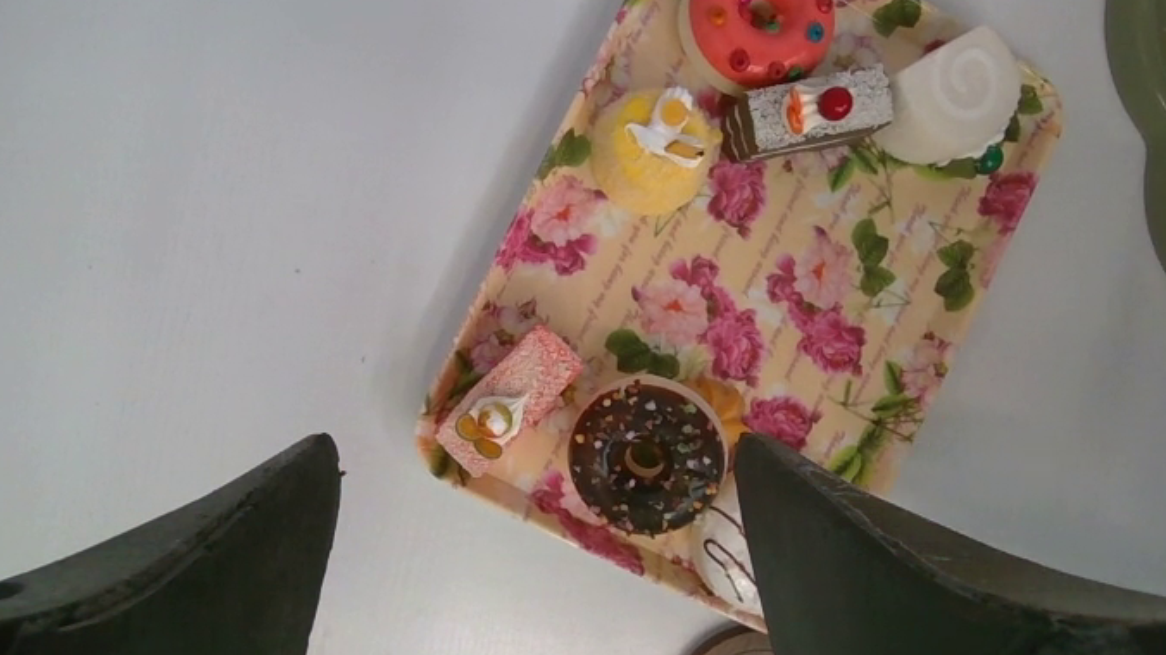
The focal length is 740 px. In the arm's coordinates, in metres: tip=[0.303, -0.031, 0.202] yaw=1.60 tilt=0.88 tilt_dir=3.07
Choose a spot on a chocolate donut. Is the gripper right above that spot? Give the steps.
Chocolate donut: at (645, 447)
Spot straight below the gripper: (498, 406)
Error right in the picture ≈ 0.061 m
Error up in the picture ≈ -0.019 m
Picture right, in the arm's axes = (cos(yaw), sin(yaw)) = (cos(1.60), sin(1.60)) = (-0.029, 1.000)
Picture up, in the arm's axes = (-sin(yaw), cos(yaw)) = (-1.000, -0.029)
Move = error right × picture right + error up × picture up = 0.061 × (-0.029, 1.000) + (-0.019) × (-1.000, -0.029) = (0.017, 0.062) m
Goal = tip + move = (0.303, -0.031) + (0.017, 0.062) = (0.320, 0.031) m
Distance to move = √(0.017² + 0.062²) = 0.064 m
Lined up (within 0.02 m)? 0.064 ≥ 0.02, so no
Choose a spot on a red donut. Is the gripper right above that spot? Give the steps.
Red donut: at (758, 11)
Spot straight below the gripper: (498, 406)
Error right in the picture ≈ 0.113 m
Error up in the picture ≈ 0.167 m
Picture right, in the arm's axes = (cos(yaw), sin(yaw)) = (cos(1.60), sin(1.60)) = (-0.029, 1.000)
Picture up, in the arm's axes = (-sin(yaw), cos(yaw)) = (-1.000, -0.029)
Move = error right × picture right + error up × picture up = 0.113 × (-0.029, 1.000) + 0.167 × (-1.000, -0.029) = (-0.170, 0.108) m
Goal = tip + move = (0.303, -0.031) + (-0.170, 0.108) = (0.133, 0.077) m
Distance to move = √((-0.170)² + 0.108²) = 0.201 m
Lined up (within 0.02 m)? 0.201 ≥ 0.02, so no
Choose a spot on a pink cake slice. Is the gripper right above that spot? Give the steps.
Pink cake slice: at (539, 369)
Spot straight below the gripper: (498, 406)
Error right in the picture ≈ 0.017 m
Error up in the picture ≈ 0.014 m
Picture right, in the arm's axes = (cos(yaw), sin(yaw)) = (cos(1.60), sin(1.60)) = (-0.029, 1.000)
Picture up, in the arm's axes = (-sin(yaw), cos(yaw)) = (-1.000, -0.029)
Move = error right × picture right + error up × picture up = 0.017 × (-0.029, 1.000) + 0.014 × (-1.000, -0.029) = (-0.014, 0.017) m
Goal = tip + move = (0.303, -0.031) + (-0.014, 0.017) = (0.289, -0.014) m
Distance to move = √((-0.014)² + 0.017²) = 0.022 m
Lined up (within 0.02 m)? 0.022 ≥ 0.02, so no
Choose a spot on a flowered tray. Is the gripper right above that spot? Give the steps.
Flowered tray: at (787, 295)
Spot straight below the gripper: (498, 406)
Error right in the picture ≈ 0.138 m
Error up in the picture ≈ 0.047 m
Picture right, in the arm's axes = (cos(yaw), sin(yaw)) = (cos(1.60), sin(1.60)) = (-0.029, 1.000)
Picture up, in the arm's axes = (-sin(yaw), cos(yaw)) = (-1.000, -0.029)
Move = error right × picture right + error up × picture up = 0.138 × (-0.029, 1.000) + 0.047 × (-1.000, -0.029) = (-0.051, 0.137) m
Goal = tip + move = (0.303, -0.031) + (-0.051, 0.137) = (0.252, 0.106) m
Distance to move = √((-0.051)² + 0.137²) = 0.146 m
Lined up (within 0.02 m)? 0.146 ≥ 0.02, so no
